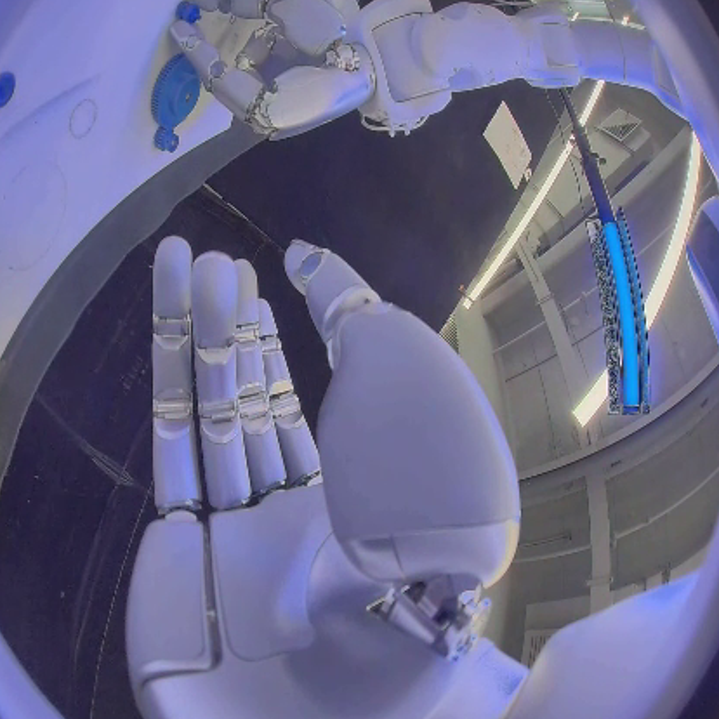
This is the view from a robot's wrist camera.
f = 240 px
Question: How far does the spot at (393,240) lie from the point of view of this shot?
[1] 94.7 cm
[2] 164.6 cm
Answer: 1

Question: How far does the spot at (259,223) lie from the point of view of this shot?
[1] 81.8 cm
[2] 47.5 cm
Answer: 1

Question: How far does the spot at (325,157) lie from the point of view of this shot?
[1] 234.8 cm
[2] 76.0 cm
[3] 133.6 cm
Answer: 2

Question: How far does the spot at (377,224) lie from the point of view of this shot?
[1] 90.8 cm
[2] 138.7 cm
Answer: 1

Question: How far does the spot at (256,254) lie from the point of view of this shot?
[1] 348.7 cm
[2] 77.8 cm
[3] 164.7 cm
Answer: 2

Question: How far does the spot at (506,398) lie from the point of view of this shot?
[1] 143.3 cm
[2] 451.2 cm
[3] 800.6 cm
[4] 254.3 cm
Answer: 4

